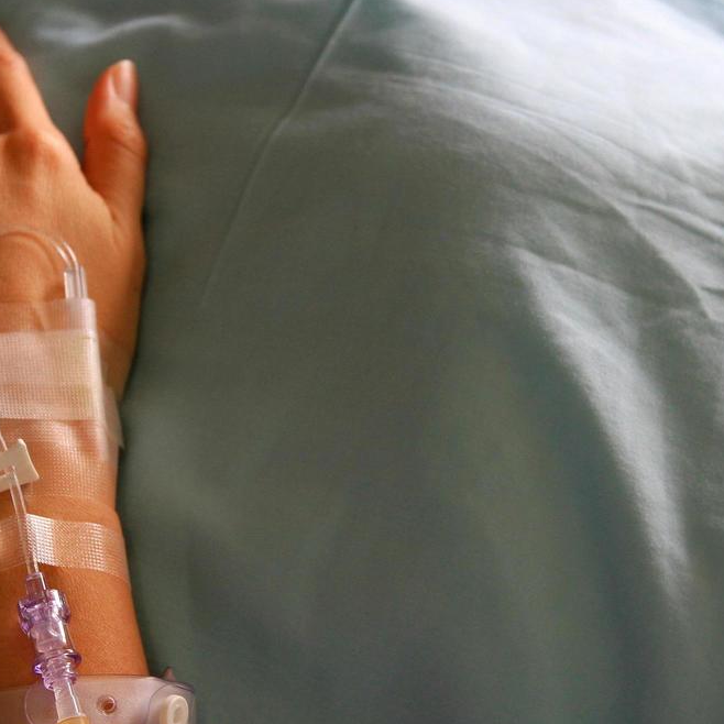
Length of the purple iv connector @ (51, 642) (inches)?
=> 1.5
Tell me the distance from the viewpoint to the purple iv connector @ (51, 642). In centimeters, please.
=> 54.7
